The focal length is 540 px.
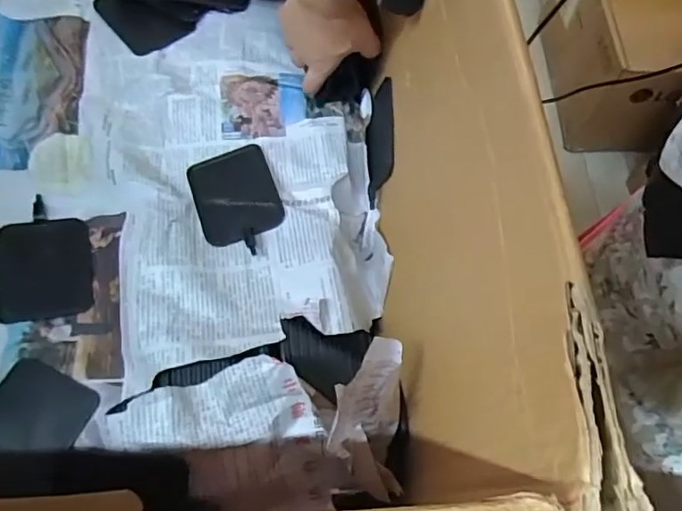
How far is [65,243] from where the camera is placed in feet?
1.695

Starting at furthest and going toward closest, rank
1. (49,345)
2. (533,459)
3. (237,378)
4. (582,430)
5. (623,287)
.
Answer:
(49,345), (237,378), (623,287), (533,459), (582,430)

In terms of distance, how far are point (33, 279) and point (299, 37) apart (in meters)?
0.324

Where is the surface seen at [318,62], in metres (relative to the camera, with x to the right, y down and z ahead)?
(-0.021, -0.182, 0.510)

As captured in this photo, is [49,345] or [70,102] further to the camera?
[70,102]

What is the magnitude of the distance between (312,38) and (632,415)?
1.287 feet

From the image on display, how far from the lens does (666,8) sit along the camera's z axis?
927 millimetres

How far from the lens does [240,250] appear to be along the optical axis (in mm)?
515

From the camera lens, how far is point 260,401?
1.423 feet

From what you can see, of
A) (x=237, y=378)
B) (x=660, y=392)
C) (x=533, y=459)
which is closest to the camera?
(x=533, y=459)

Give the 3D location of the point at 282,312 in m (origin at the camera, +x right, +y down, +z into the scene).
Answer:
(-0.053, 0.051, 0.487)

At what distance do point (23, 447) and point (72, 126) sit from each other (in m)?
0.321

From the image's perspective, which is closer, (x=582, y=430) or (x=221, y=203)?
(x=582, y=430)

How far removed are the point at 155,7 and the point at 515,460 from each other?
0.605 metres

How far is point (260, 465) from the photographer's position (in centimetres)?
43.8

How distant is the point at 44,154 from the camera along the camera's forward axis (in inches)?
21.71

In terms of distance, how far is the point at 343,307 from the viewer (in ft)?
1.595

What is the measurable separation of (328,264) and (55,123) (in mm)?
327

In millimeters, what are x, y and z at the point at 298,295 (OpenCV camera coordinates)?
(-38, 36, 495)

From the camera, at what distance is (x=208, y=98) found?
0.583 m

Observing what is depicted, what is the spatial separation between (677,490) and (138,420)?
37.2 cm

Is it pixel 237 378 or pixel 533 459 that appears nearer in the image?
pixel 533 459

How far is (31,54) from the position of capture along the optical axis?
0.599 m
